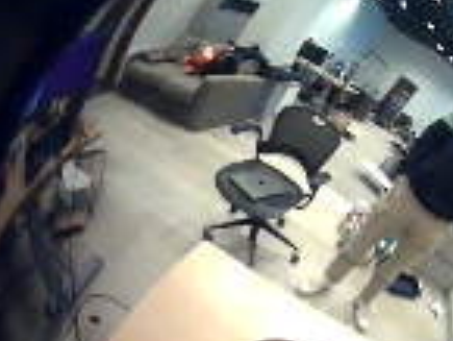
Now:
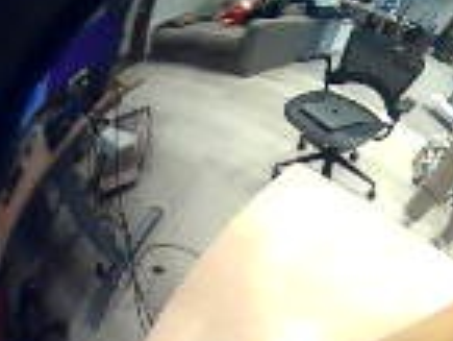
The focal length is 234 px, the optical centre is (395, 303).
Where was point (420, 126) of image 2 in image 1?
[350, 191]
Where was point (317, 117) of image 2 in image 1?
[242, 187]
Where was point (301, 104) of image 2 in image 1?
[230, 174]
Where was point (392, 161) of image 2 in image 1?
[316, 226]
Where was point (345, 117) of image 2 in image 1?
[269, 188]
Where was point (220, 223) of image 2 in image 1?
[151, 280]
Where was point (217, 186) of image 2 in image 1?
[152, 242]
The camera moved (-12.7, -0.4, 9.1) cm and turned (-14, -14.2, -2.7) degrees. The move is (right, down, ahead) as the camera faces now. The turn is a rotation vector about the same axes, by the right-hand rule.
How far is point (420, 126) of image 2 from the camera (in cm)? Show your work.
Match in image 1: (350, 191)
Lens distortion: too large to triangulate
Depth by eye ≈ 221.8 cm
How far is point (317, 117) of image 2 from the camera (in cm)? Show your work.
Match in image 1: (242, 187)
Lens distortion: too large to triangulate
Depth by eye ≈ 82.8 cm
